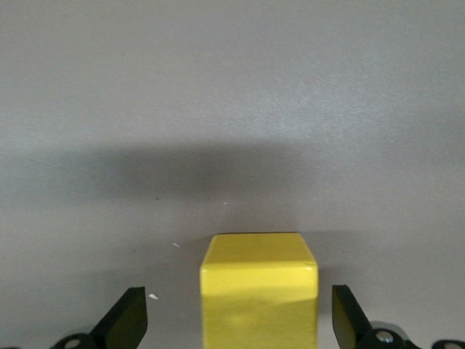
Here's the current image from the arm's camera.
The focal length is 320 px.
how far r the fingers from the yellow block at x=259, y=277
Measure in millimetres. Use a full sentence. The gap between the jaw tips and the yellow block at x=259, y=277 is about 38 millimetres.
